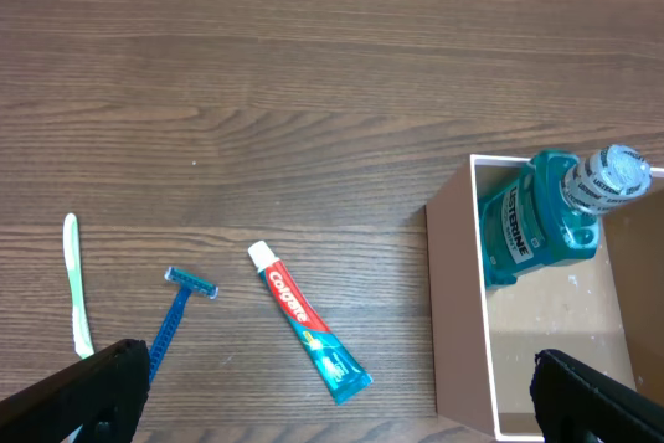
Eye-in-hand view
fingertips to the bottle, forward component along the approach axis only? 159 millimetres
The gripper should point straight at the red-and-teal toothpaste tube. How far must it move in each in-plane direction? 7 millimetres right and 179 millimetres down
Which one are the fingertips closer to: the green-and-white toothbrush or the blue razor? the blue razor
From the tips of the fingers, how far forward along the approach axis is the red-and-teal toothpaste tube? 159 millimetres
